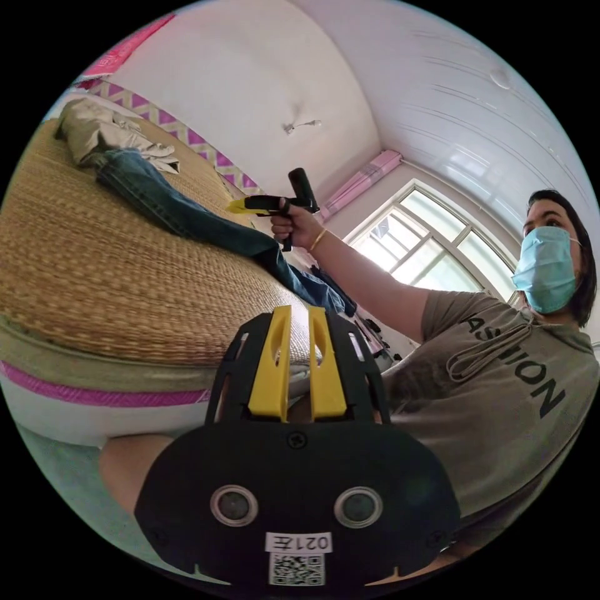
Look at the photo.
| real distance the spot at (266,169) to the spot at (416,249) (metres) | 2.8 |
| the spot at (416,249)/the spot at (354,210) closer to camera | spot at (416,249) |
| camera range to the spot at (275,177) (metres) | 2.4 |
